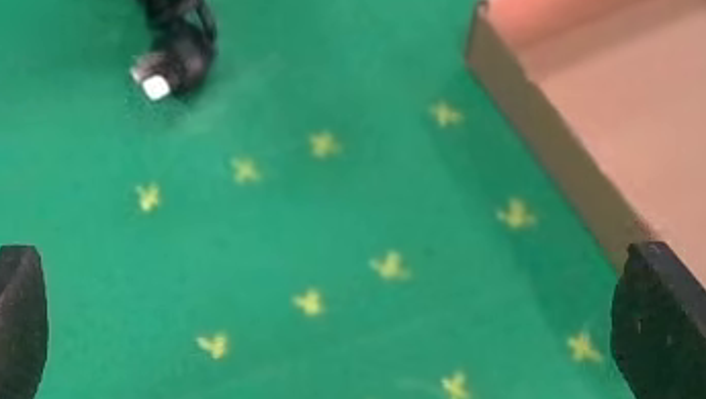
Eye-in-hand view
Could you work out the distance between pixel (307, 187) and the box at pixel (512, 66)? A rough figure will do. 12 cm
I'd like the distance from the camera to pixel (332, 43). A rough figure will do. 51 cm
how far apart pixel (479, 387) and pixel (346, 279)
A rough figure will do. 8 cm
what is distance of the box at pixel (512, 66) to the camera
A rough figure will do. 46 cm
Checking: how far is pixel (217, 131) from my camera right now? A rough figure will do. 47 cm
Measure pixel (332, 43) to pixel (193, 162), straight line. A rough figure will do. 11 cm
